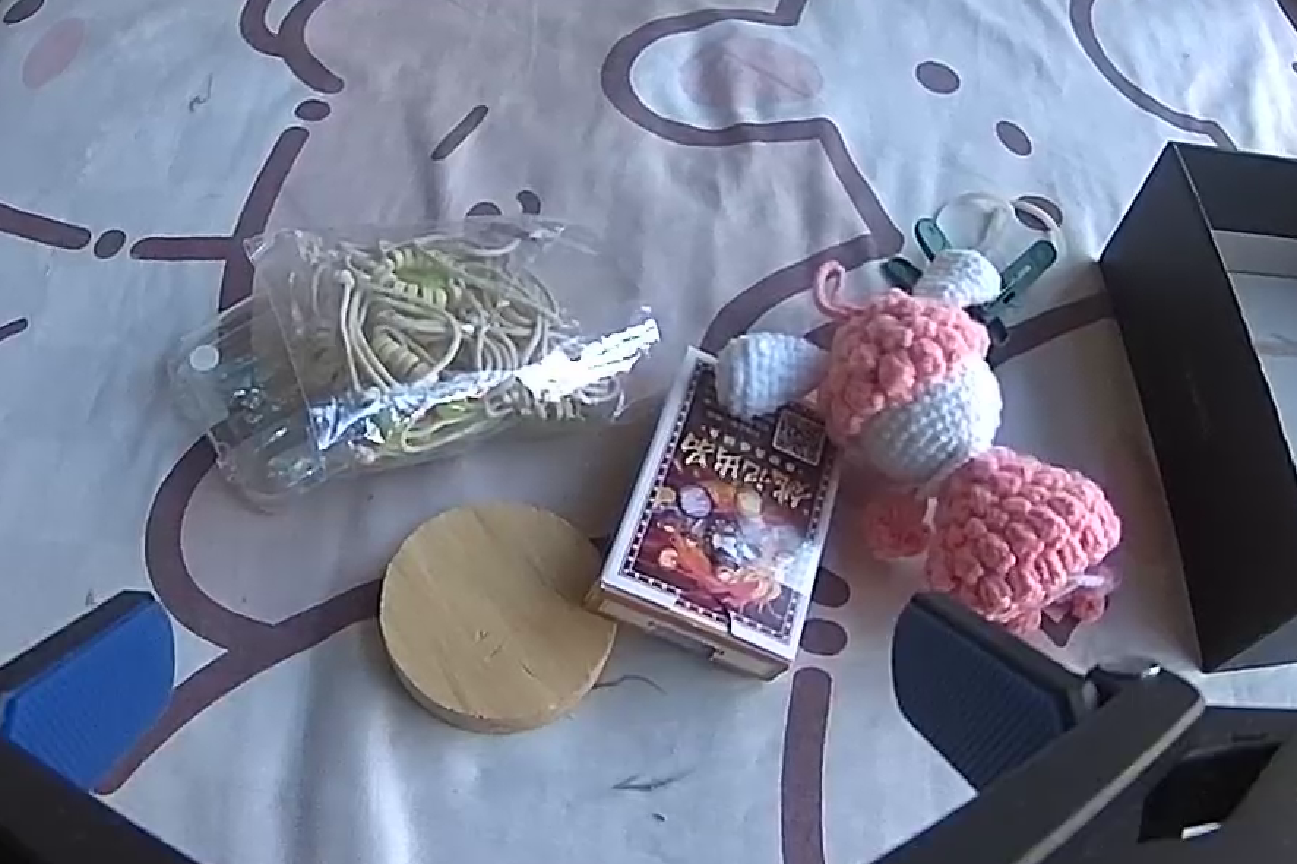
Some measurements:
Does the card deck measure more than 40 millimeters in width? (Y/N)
Y.
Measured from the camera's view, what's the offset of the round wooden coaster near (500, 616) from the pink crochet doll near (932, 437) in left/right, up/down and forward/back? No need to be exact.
122 millimeters left / 50 millimeters down / 8 millimeters forward.
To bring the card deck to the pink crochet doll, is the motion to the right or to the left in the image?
Right.
